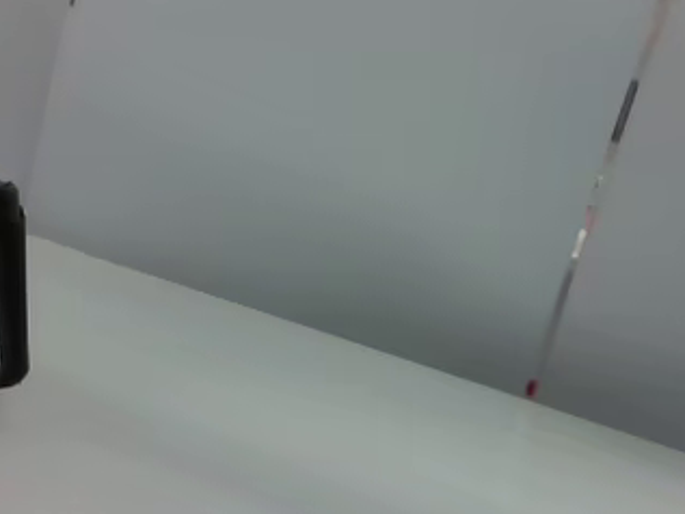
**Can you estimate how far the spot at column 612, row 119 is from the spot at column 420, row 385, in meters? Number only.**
0.225

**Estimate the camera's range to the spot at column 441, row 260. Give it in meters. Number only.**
0.937

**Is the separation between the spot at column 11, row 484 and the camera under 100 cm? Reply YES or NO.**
YES

